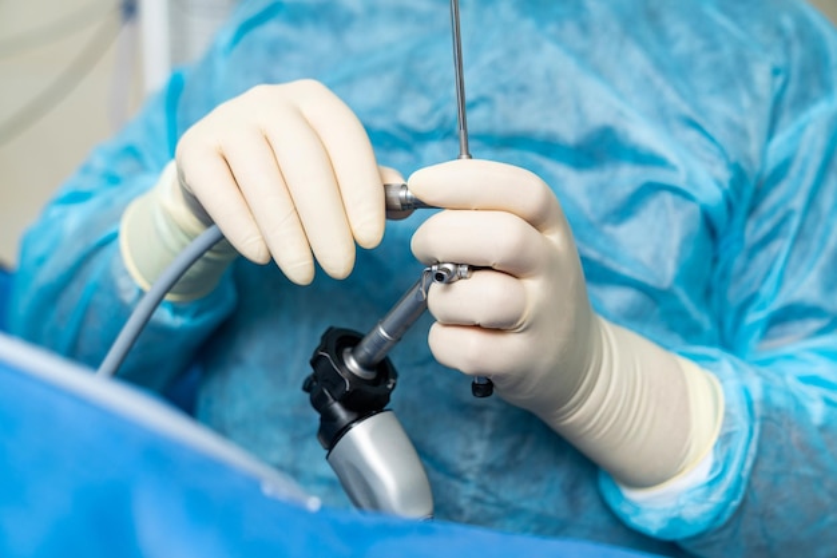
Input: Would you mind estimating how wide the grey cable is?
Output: approximately 7 millimetres
